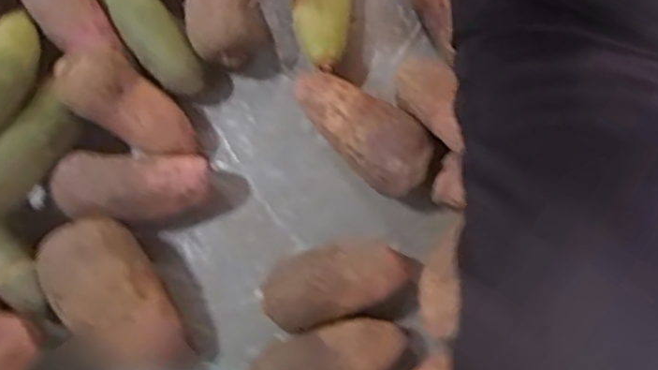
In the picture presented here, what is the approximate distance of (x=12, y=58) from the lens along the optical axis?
68.9 centimetres

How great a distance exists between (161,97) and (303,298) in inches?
10.37

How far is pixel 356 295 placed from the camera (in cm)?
59.9

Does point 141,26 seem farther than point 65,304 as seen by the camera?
Yes

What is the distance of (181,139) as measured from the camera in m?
0.711

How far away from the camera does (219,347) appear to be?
67.2cm

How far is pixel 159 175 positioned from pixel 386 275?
0.250 meters

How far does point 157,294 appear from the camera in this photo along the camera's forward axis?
0.654m

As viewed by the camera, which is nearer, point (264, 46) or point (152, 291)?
point (152, 291)

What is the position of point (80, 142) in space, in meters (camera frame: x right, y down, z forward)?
(-0.243, -0.043, 0.696)

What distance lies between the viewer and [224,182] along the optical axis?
0.711 m

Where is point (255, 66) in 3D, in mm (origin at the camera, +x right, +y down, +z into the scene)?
(-77, -132, 733)

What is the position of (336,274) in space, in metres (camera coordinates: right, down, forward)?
(0.009, 0.081, 0.587)

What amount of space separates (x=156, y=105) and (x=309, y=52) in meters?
0.163

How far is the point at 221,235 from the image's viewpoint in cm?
70.4

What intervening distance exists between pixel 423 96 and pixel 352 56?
0.481ft

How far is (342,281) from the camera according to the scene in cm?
58.6

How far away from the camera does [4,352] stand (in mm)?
619

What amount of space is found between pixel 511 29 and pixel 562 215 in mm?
113

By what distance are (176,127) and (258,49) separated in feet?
0.404
